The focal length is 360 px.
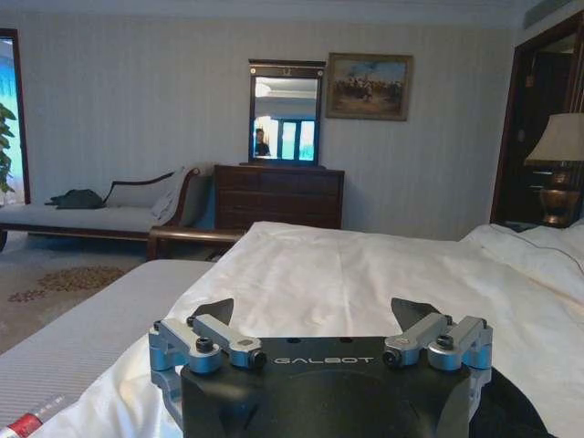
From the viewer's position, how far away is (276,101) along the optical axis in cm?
344.8

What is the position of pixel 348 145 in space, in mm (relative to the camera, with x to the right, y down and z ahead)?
(533, -775, 3523)

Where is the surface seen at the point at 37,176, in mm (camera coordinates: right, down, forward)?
(-2653, -499, 3696)

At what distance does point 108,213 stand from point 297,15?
249.4 centimetres

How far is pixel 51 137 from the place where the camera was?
3.625 meters

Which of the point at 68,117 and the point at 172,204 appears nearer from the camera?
the point at 172,204

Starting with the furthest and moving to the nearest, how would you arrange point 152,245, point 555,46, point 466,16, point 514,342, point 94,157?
1. point 94,157
2. point 466,16
3. point 555,46
4. point 152,245
5. point 514,342

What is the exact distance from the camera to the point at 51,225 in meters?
3.047

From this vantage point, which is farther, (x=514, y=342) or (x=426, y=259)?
(x=426, y=259)

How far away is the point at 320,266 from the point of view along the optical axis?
1.089 metres

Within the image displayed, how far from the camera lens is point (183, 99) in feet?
11.511

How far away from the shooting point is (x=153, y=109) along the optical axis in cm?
353.5

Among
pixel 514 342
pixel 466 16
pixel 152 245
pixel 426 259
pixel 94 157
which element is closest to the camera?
pixel 514 342

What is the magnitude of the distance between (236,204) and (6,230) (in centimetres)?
200.2

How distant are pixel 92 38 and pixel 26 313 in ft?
8.958

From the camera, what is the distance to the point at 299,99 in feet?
11.271

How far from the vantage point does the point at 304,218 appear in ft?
10.441

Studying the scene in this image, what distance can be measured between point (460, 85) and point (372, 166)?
110.7 cm

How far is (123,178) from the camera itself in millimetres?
3662

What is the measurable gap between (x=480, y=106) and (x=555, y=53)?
66.0cm

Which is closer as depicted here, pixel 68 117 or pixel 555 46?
pixel 555 46

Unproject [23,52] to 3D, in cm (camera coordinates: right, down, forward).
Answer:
(-265.1, -169.0, 349.6)

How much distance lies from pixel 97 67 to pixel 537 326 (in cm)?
406.3
